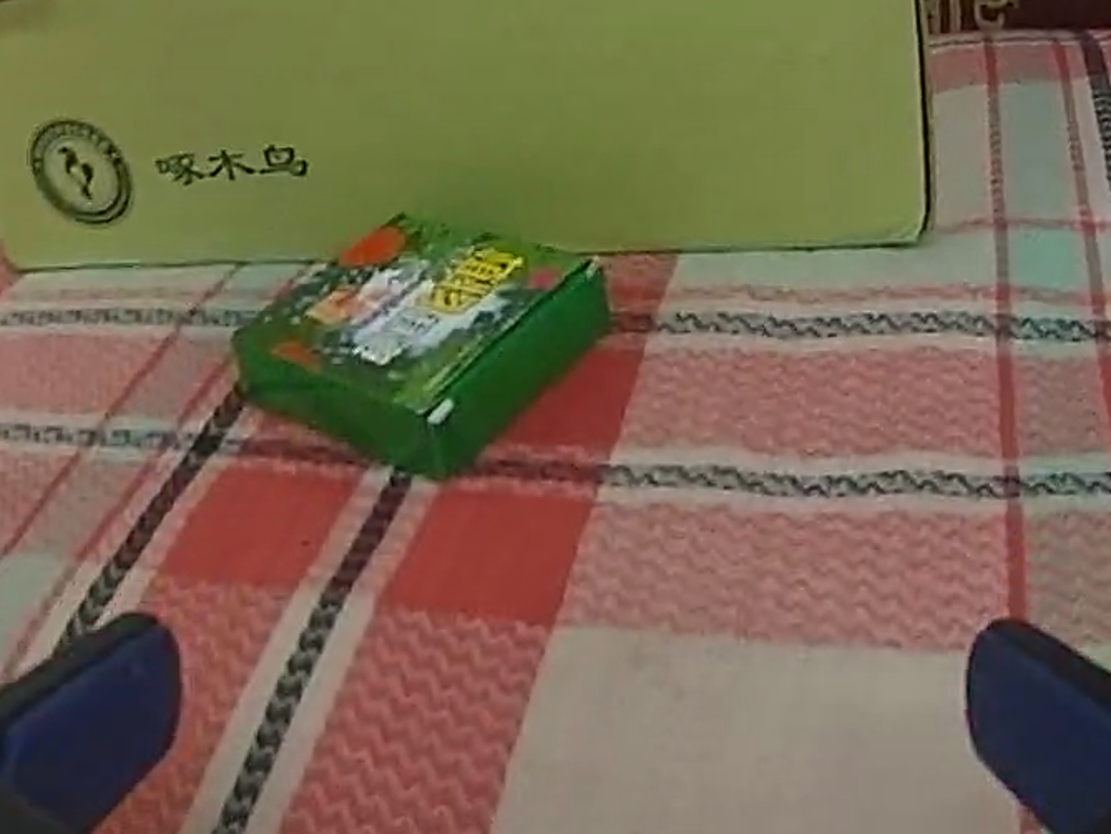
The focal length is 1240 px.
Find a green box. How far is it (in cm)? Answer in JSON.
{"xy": [412, 346], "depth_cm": 25.6}
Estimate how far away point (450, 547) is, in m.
0.23
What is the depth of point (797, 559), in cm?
21.6
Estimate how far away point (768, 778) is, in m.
0.18
